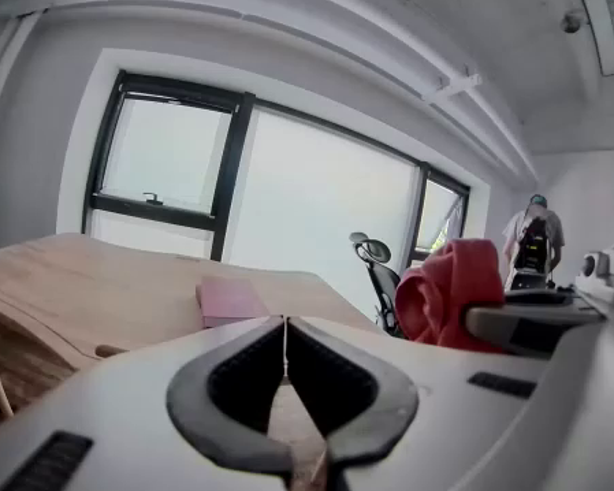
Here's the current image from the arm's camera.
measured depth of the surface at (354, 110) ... 1156 mm.
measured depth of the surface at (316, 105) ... 1191 mm.
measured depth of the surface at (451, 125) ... 1393 mm.
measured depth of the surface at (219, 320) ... 409 mm.
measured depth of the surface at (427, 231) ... 2227 mm.
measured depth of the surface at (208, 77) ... 931 mm.
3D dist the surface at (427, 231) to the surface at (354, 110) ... 1669 mm.
